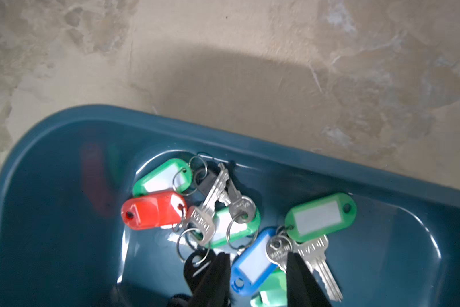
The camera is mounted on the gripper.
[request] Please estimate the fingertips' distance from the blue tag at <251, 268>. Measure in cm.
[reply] 4.5 centimeters
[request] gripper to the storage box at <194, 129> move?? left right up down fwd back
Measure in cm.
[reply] Left 2.4 centimeters; up 6.4 centimeters; forward 0.5 centimeters
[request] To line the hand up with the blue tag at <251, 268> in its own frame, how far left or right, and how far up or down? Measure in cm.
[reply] Left 0.5 centimeters; down 3.8 centimeters
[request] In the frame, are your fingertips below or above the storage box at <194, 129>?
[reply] Below
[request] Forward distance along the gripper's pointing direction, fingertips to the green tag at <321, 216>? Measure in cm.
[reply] 3.4 centimeters
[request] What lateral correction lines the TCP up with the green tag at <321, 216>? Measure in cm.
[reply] Right 4.0 centimeters
